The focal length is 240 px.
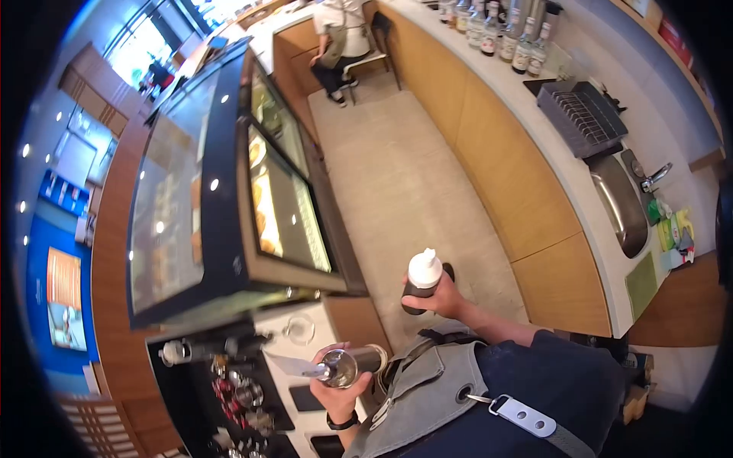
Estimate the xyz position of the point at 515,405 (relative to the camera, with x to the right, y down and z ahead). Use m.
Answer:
(0.134, 0.168, 0.148)

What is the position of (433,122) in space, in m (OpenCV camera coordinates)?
(0.469, -0.881, 1.731)

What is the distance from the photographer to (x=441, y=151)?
5.396 feet

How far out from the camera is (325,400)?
0.32m

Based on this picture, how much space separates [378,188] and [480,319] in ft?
4.40

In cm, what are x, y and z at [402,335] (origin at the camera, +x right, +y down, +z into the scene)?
(17.1, 68.3, 142.3)

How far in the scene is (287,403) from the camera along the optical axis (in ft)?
1.75

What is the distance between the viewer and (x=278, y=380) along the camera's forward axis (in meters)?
0.56

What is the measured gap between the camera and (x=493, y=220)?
1.36 metres

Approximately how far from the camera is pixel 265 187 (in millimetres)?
880

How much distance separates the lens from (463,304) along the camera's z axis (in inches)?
16.27

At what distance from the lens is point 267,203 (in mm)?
865

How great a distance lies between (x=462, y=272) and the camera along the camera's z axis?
1.40 m

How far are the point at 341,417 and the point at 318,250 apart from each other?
0.82m
